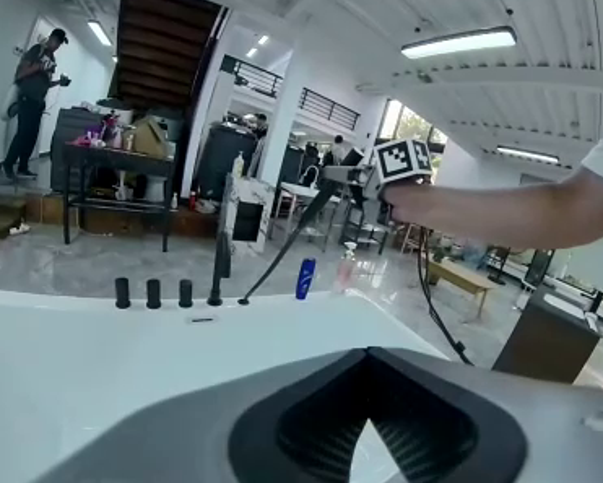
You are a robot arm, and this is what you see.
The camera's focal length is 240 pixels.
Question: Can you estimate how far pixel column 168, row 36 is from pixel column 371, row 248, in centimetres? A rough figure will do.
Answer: I get 457 centimetres.

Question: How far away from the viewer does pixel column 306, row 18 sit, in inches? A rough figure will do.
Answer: 95 inches from the camera.

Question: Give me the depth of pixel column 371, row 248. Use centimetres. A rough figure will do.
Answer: Somewhere near 423 centimetres.

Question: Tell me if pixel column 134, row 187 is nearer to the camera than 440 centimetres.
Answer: Yes.

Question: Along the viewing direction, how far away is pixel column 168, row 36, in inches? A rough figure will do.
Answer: Depth: 107 inches.

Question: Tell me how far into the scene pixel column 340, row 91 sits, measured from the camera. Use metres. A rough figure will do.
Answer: 5.51 metres from the camera.

